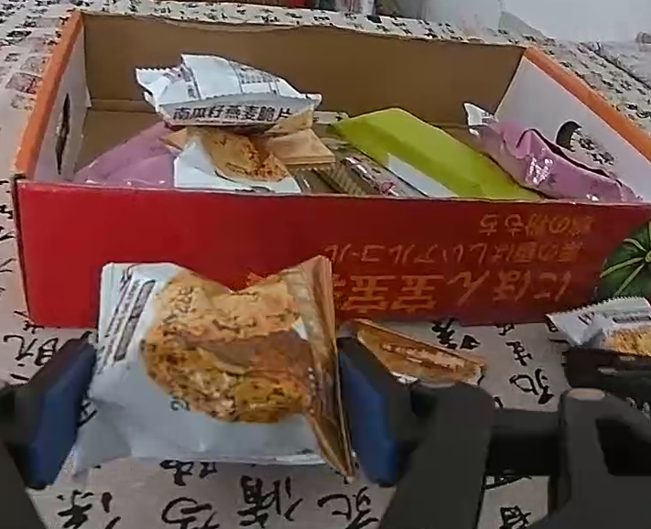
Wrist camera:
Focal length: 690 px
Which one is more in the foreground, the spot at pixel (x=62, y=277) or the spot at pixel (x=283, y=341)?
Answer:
spot at pixel (x=283, y=341)
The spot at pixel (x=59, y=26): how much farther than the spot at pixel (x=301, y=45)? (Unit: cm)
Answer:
14.5
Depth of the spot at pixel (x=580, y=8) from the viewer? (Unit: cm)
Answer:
136.8
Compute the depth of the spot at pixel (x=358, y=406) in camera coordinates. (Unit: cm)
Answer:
11.9
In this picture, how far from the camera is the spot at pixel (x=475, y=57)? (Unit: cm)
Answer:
47.7
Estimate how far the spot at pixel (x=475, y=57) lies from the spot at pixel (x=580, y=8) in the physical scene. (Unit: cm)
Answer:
108.1
